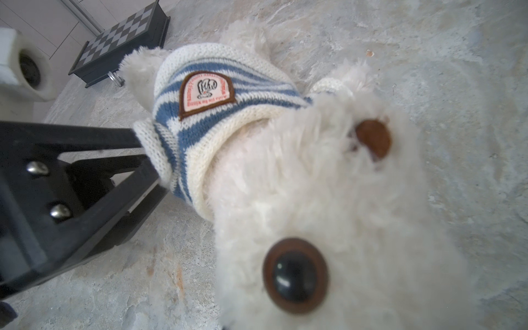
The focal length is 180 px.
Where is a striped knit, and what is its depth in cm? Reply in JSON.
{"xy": [182, 143], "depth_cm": 10.3}
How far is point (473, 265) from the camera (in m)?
0.123
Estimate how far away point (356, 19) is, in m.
0.240
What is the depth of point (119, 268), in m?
0.224
